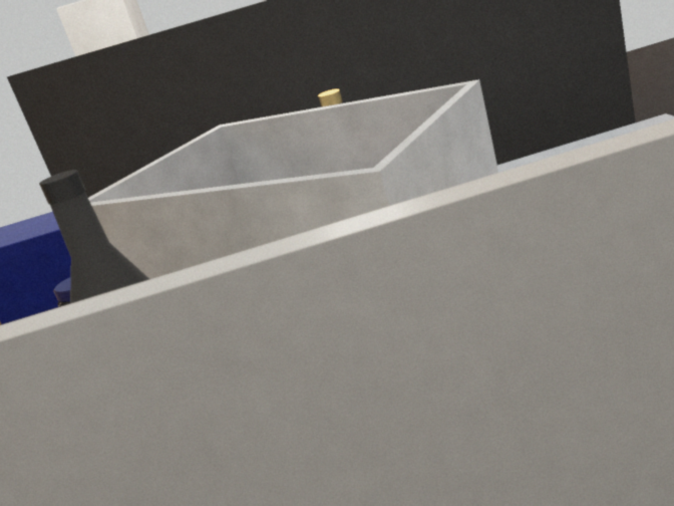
* **depth to point (56, 217):** 58.6 cm
* **point (323, 165) z-depth:** 102.1 cm
* **farthest of point (40, 487) and point (200, 168):** point (200, 168)
* **distance from camera to point (291, 97):** 133.3 cm
* **point (261, 395) depth from viewpoint:** 35.1 cm
* **depth reading for point (625, 479):** 39.4 cm
* **direct distance point (200, 168)–point (56, 217):** 45.1 cm
